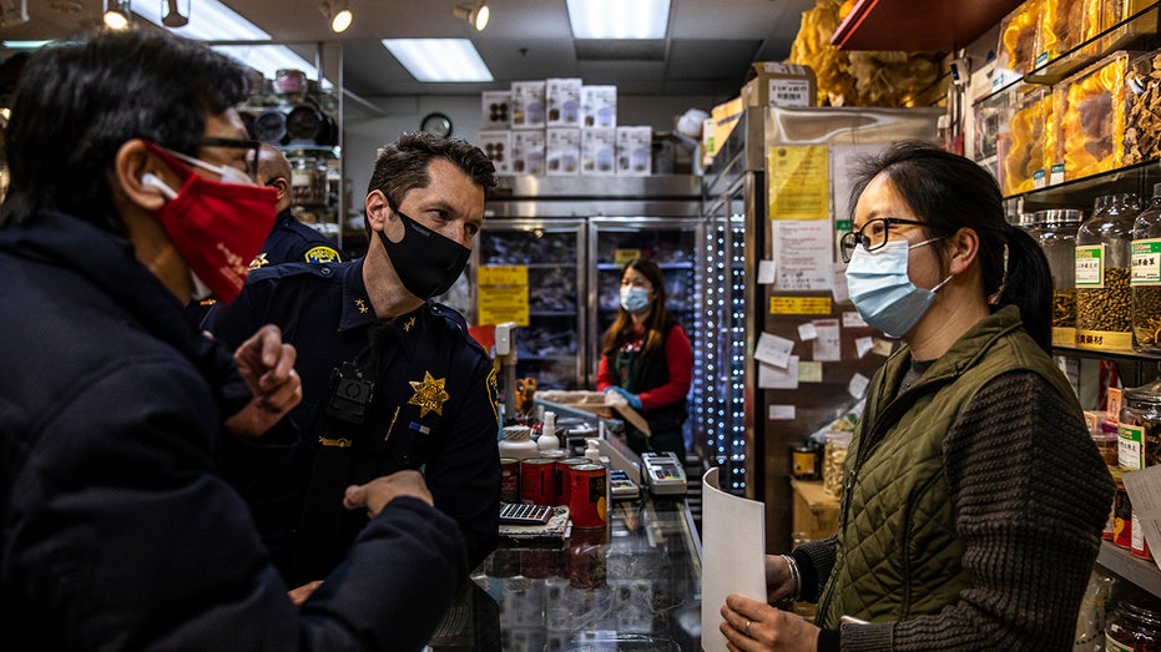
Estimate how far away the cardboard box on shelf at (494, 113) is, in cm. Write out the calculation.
Edge pixels: (495, 91), (495, 130)
True size ≈ 32.0 cm
Size in pixels = 130 - 91 = 39 px
Focal length ≈ 810 px
Distance from the camera = focal length · true size / size in pixels = 810 · 32.0 / 39 = 664.6 cm
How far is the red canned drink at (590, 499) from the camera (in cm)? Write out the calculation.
Edge pixels: (588, 462), (588, 529)
True size ≈ 21.1 cm
Size in pixels = 529 - 462 = 67 px
Distance from the camera = focal length · true size / size in pixels = 810 · 21.1 / 67 = 255.1 cm
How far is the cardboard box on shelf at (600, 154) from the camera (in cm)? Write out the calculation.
Edge pixels: (598, 128), (598, 174)
True size ≈ 37.4 cm
Size in pixels = 174 - 128 = 46 px
Distance from the camera = focal length · true size / size in pixels = 810 · 37.4 / 46 = 658.6 cm
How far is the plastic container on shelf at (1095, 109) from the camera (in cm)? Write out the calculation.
Edge pixels: (1125, 53), (1064, 179)
True size ≈ 35.5 cm
Size in pixels = √((1125 - 1064)² + (179 - 53)²) = 140 px
Distance from the camera = focal length · true size / size in pixels = 810 · 35.5 / 140 = 205.4 cm
